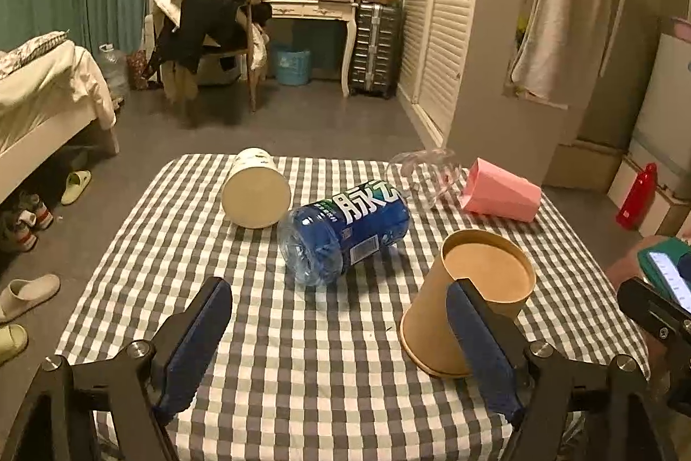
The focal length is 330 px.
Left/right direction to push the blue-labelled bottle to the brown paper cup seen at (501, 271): right.
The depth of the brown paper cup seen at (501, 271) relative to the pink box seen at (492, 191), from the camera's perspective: closer.
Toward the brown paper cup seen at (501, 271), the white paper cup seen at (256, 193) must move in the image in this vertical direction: down.
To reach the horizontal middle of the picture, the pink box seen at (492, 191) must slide left.
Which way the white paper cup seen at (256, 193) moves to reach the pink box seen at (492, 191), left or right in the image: right.
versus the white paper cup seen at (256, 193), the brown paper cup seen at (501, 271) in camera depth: closer
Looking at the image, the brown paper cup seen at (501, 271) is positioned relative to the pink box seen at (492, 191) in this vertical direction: down.
